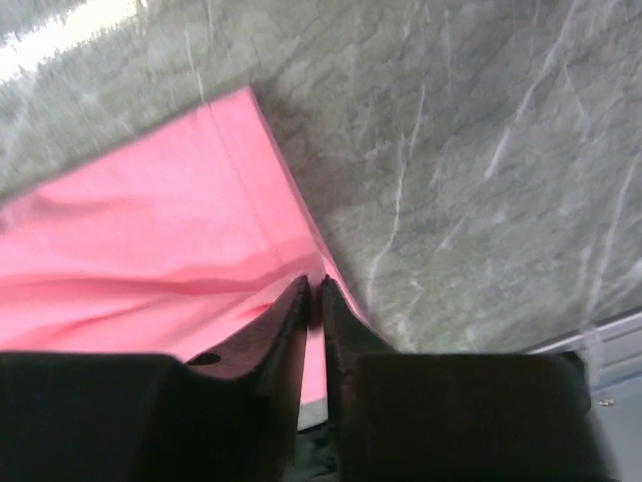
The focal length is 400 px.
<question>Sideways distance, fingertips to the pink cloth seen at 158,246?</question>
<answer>72 millimeters to the left</answer>
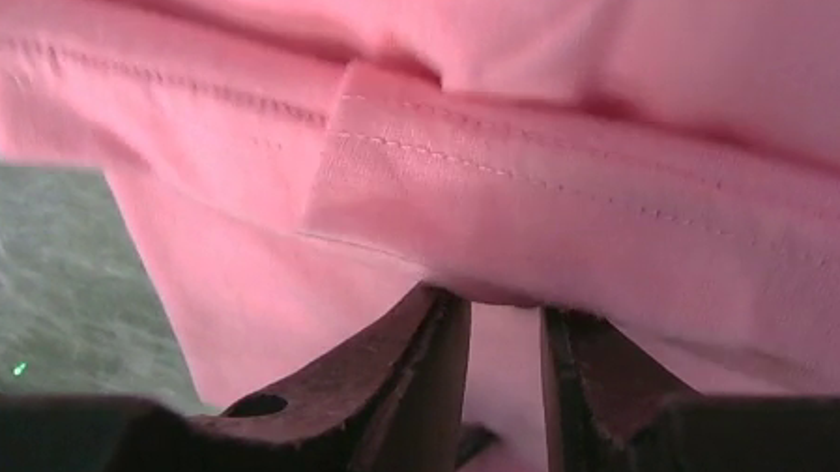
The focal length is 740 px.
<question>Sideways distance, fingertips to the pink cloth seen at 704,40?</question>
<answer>30 millimeters to the right</answer>
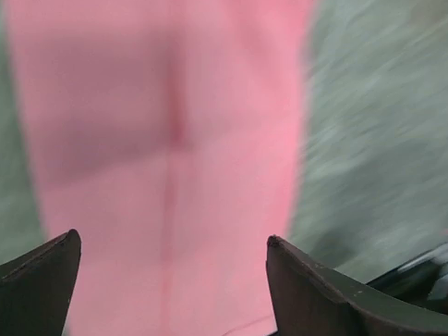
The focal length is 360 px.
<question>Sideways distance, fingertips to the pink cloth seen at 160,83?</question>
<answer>12 millimeters to the left</answer>
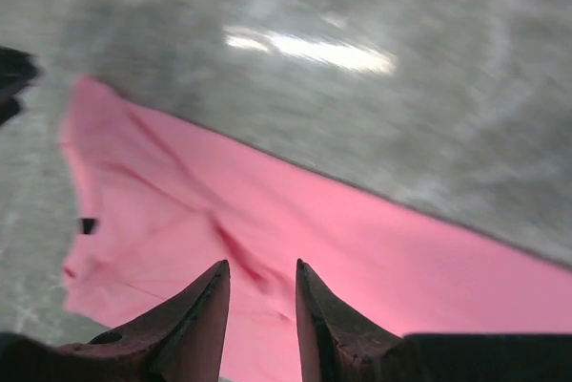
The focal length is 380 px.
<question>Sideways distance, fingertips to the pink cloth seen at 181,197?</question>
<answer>72 millimeters to the left</answer>
